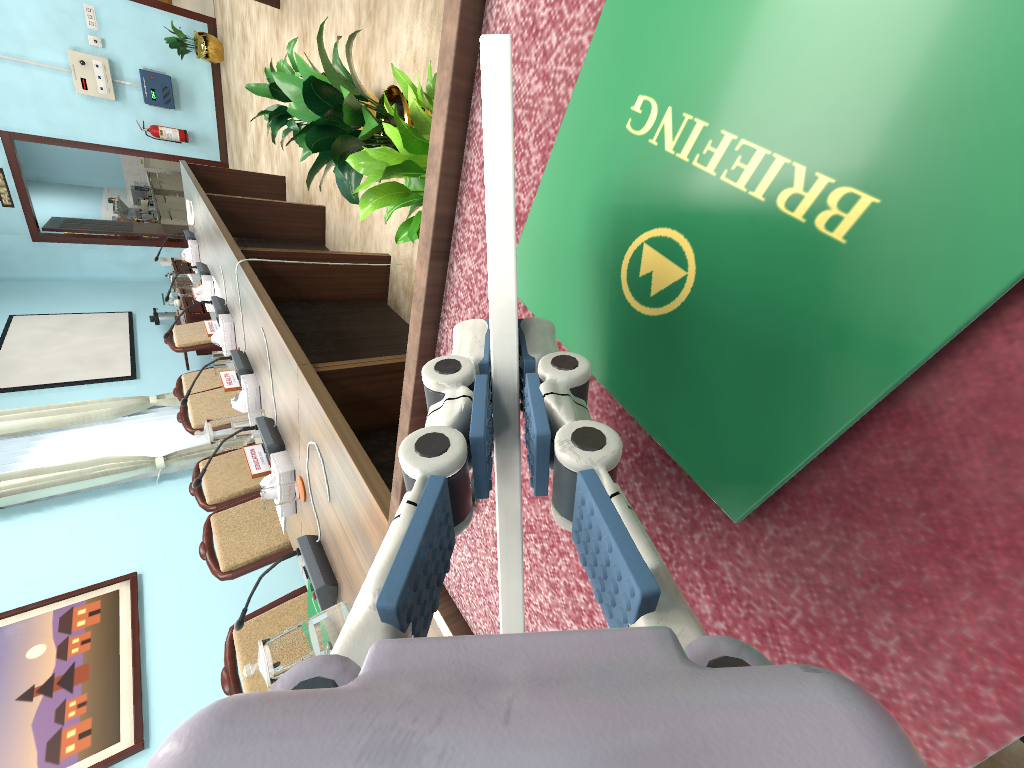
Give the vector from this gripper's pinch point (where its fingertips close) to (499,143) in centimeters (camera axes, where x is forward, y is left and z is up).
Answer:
(-2.6, 0.1, 6.0)

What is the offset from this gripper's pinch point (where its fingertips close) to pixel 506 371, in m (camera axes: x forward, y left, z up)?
(-0.015, 0.000, 0.000)

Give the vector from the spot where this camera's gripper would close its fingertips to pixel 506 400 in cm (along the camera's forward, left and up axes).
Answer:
(-1.3, 0.0, -0.8)

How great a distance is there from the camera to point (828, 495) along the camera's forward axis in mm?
196

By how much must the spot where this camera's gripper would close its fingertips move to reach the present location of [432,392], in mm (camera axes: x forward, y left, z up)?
(-21, 20, -6)

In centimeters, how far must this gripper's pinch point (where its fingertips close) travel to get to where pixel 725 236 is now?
14.0

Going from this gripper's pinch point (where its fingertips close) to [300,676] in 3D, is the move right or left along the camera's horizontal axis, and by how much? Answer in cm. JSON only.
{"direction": "left", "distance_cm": 2.6}

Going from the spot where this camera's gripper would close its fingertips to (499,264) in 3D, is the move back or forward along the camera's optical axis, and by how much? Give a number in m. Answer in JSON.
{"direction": "back", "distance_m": 0.021}

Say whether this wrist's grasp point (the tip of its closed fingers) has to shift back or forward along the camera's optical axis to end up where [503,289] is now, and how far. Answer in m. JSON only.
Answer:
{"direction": "back", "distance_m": 0.019}

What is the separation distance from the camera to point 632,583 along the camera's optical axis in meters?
0.070

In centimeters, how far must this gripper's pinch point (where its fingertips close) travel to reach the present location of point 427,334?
32.7

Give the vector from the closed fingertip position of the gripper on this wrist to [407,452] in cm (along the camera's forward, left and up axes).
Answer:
(-4.7, 2.0, -1.8)

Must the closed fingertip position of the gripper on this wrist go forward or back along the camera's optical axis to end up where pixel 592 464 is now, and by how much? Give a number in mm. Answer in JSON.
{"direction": "back", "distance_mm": 50}

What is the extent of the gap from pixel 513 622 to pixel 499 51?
16.4 centimetres

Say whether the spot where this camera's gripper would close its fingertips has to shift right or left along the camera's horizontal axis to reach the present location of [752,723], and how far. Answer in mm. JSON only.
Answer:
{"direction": "right", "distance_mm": 25}

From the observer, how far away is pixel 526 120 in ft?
1.022

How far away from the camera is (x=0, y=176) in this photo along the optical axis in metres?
5.038

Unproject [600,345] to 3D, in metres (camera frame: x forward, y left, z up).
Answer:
(0.275, -0.056, 0.024)
